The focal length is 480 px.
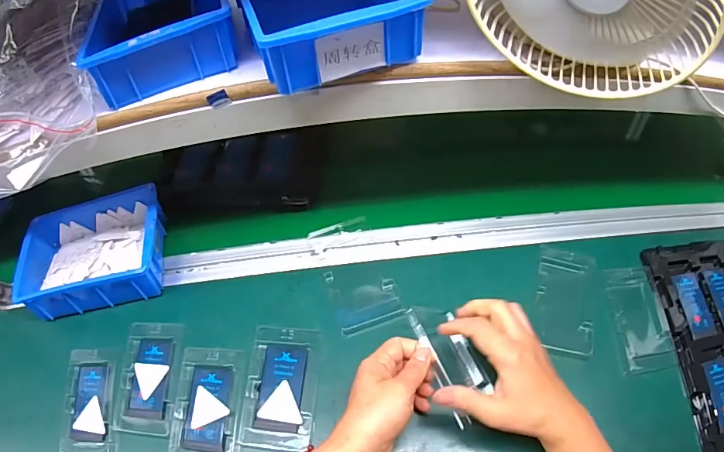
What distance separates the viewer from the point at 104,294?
48.3cm

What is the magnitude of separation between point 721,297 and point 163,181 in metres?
0.74

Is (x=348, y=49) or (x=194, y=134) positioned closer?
(x=348, y=49)

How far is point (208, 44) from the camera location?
354 mm

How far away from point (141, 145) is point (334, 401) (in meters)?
0.31

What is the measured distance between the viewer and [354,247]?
1.783ft

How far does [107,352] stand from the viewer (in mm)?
473

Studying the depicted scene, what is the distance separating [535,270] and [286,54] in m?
0.35

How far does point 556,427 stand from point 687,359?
0.23 metres

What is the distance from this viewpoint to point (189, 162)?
0.61m

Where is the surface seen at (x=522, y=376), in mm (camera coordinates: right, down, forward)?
(132, 120, 361)

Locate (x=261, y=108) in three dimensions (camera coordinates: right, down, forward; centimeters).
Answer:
(-8.5, -10.2, 39.5)

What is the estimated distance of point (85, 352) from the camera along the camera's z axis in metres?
0.47

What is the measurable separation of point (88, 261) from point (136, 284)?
9.1 centimetres

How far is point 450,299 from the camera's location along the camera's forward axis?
497mm

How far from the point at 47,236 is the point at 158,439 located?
319 mm

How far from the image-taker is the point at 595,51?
354 millimetres

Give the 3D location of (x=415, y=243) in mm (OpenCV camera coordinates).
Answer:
(61, 19, 548)

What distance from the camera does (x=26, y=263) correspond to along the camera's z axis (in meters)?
0.49
